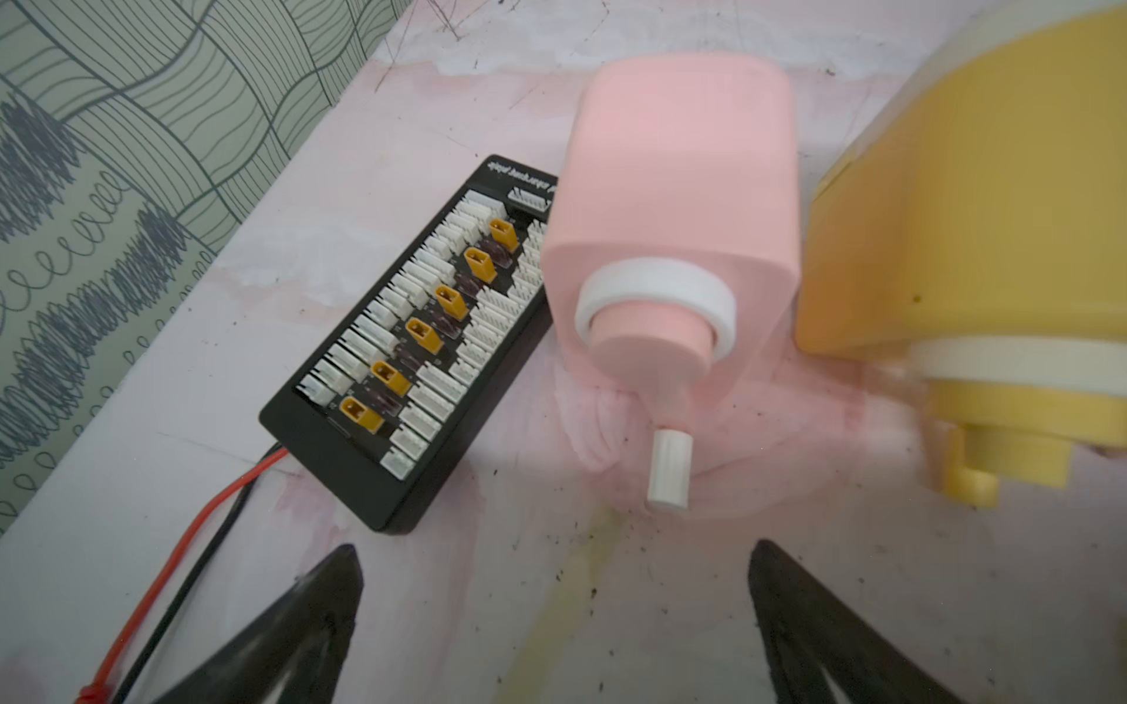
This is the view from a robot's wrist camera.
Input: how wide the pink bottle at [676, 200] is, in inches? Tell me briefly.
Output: The pink bottle at [676, 200] is roughly 2.0 inches across.
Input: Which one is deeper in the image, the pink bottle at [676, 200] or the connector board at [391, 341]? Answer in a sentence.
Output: Of the connector board at [391, 341] and the pink bottle at [676, 200], the one with the larger depth is the connector board.
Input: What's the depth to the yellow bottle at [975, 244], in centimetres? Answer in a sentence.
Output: The yellow bottle at [975, 244] has a depth from the camera of 7.1 centimetres.
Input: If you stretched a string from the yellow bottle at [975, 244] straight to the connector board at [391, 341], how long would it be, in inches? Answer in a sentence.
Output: The straight-line distance between the yellow bottle at [975, 244] and the connector board at [391, 341] is 6.2 inches.
